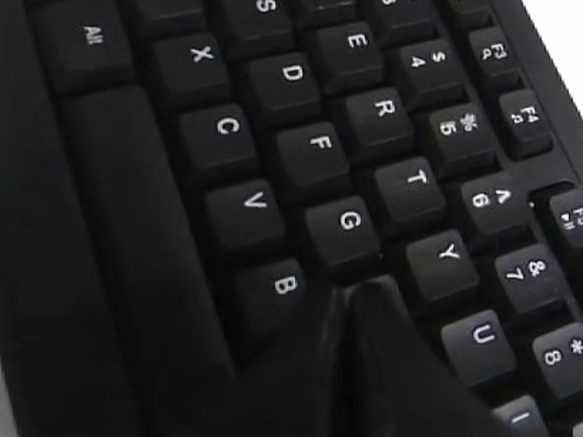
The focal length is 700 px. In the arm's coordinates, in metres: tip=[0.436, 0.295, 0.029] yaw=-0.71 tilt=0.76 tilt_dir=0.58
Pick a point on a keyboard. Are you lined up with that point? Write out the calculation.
Keyboard: pixel (244, 81)
Spot straight below the gripper: (312, 382)
Gap right in the picture ≈ -0.018 m
Gap up in the picture ≈ 0.067 m
Picture right, in the arm's axes = (cos(yaw), sin(yaw)) = (cos(-0.71), sin(-0.71)) = (0.758, -0.652)
Picture up, in the arm's axes = (-sin(yaw), cos(yaw)) = (0.652, 0.758)
Move = gap right · picture right + gap up · picture up = -0.018 · (0.758, -0.652) + 0.067 · (0.652, 0.758) = (0.030, 0.063) m
Goal = tip + move = (0.436, 0.295) + (0.030, 0.063) = (0.466, 0.358) m
Length of the move = √(0.030² + 0.063²) = 0.070 m
Lined up (within 0.02 m)? 0.070 ≥ 0.02, so no
